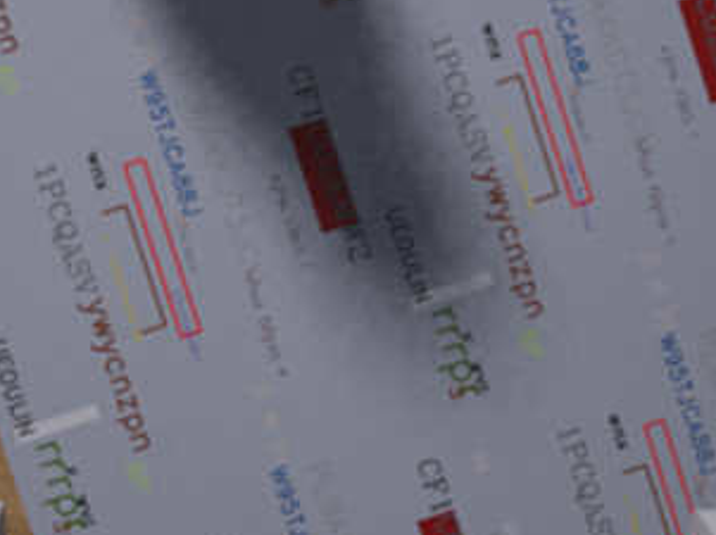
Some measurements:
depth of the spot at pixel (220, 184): 21 cm
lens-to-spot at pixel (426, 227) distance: 22 cm
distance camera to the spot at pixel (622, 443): 23 cm
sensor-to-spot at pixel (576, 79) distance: 22 cm
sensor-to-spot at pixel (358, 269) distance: 22 cm
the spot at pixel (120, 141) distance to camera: 21 cm
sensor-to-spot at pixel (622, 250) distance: 23 cm
